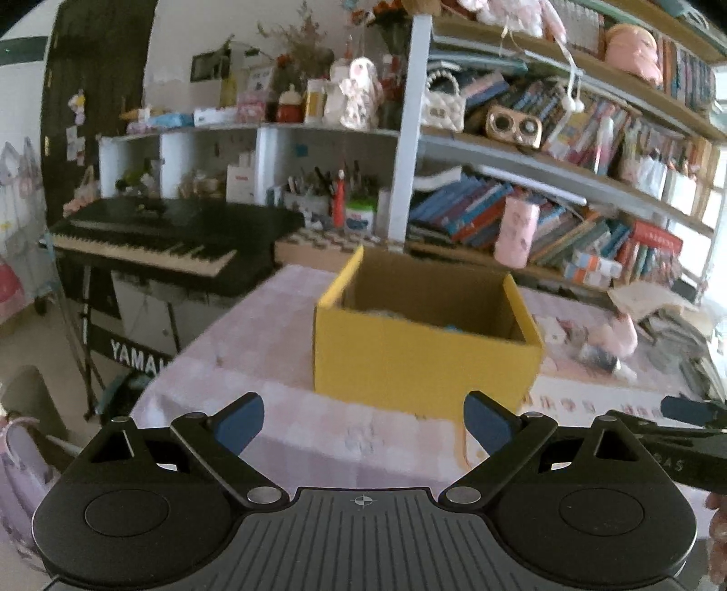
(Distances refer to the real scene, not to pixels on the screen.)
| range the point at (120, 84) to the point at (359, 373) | 1751 millimeters |
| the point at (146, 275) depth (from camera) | 653 millimeters |
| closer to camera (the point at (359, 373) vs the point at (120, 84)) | the point at (359, 373) |
